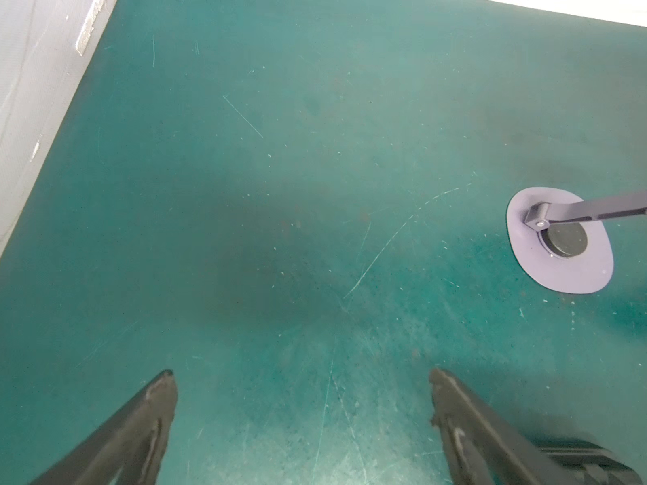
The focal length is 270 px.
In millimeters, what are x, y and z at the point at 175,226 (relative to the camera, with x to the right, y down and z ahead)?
(-110, -11, 194)

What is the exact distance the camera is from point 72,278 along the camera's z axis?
17.5 centimetres

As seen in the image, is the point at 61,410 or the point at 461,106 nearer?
the point at 61,410

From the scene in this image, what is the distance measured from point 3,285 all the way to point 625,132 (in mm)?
522

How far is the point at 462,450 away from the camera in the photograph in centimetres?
8.3

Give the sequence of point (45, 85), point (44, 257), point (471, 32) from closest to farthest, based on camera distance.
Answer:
1. point (44, 257)
2. point (45, 85)
3. point (471, 32)

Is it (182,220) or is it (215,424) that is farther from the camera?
(182,220)

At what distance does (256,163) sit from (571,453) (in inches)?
10.73

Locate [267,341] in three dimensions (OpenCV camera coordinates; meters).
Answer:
(-0.038, 0.061, 0.182)

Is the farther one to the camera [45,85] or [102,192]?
[45,85]

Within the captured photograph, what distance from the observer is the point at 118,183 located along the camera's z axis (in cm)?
19.7

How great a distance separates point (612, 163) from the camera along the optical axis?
0.861 feet

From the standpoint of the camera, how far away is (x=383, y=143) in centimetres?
23.7

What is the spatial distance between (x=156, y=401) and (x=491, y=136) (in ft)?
0.973

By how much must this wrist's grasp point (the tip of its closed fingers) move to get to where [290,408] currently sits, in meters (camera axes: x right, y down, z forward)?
(-0.013, 0.050, 0.079)

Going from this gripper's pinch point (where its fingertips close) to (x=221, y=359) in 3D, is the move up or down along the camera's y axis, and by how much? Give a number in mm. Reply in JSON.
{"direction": "down", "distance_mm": 23}

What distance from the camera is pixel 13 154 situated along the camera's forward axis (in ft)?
0.659

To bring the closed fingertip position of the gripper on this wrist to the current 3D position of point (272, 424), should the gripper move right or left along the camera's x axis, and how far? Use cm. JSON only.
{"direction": "left", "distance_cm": 2.4}

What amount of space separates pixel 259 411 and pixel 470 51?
13.88 inches

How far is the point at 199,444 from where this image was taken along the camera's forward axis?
0.162 metres

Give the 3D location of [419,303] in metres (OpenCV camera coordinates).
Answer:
(0.068, 0.040, 0.203)

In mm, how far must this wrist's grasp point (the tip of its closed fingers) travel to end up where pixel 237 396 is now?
99

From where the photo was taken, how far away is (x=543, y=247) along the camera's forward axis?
228mm

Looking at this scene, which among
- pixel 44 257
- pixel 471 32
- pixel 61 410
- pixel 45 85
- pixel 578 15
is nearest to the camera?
pixel 61 410

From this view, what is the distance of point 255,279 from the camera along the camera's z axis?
19.2cm

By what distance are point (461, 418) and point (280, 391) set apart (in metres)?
0.121

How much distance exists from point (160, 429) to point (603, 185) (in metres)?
0.355
